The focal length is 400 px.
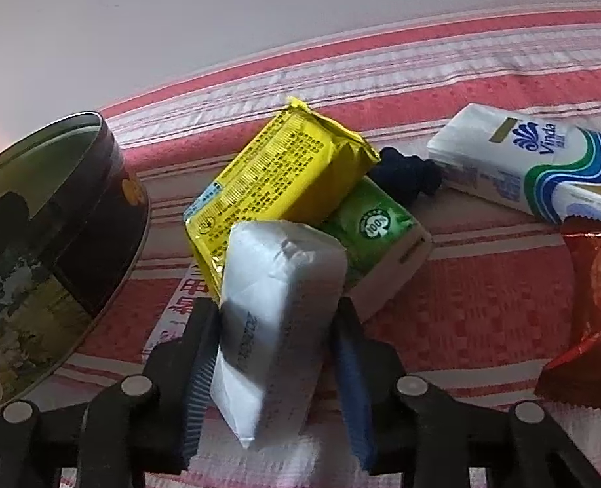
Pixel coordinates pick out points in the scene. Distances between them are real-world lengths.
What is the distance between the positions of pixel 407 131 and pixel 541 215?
11.3 centimetres

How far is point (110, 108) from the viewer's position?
522 mm

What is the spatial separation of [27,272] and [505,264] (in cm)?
21.4

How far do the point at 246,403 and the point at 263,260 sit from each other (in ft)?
0.149

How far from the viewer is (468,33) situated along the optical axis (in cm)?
34.1

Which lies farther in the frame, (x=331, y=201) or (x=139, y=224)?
(x=139, y=224)

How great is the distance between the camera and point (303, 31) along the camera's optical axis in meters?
0.456

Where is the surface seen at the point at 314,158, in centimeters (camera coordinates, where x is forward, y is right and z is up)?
(13.6, 0.5, 2.9)

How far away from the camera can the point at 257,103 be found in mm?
346

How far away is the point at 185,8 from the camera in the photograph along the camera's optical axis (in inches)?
17.40

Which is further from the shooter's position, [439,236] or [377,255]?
[439,236]

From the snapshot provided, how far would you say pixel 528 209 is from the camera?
159mm

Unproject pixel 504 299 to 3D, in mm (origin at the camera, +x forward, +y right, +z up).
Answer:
(142, 80, -23)

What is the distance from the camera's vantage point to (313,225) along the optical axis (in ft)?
0.457

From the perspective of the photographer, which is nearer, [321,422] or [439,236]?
[321,422]

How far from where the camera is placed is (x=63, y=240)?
17.7cm

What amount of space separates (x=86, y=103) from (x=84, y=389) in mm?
545
